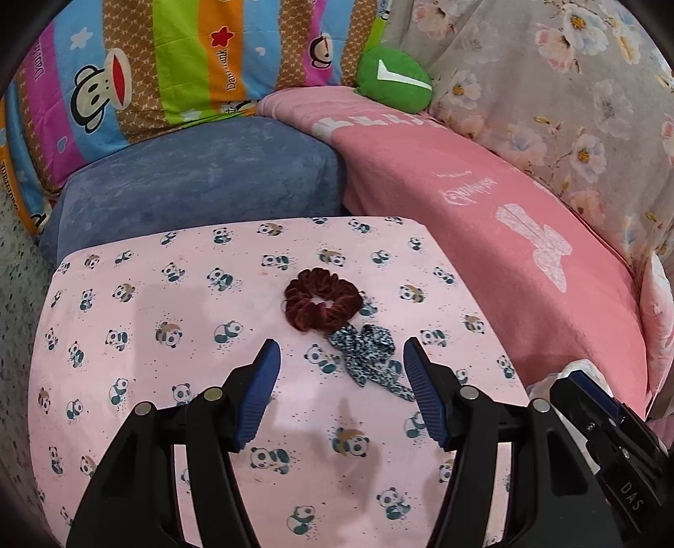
which one is more distant the point at column 361, row 231 or the maroon scrunchie at column 322, row 304
point at column 361, row 231

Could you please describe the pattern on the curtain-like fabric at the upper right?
Pale flowers on a greyish background

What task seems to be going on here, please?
Picking up hair accessories

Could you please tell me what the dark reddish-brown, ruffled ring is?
It is a velvety hair scrunchie.

Which of the spot at column 369, row 354 and the point at column 362, row 319 is at the front, depth-wise?
spot at column 369, row 354

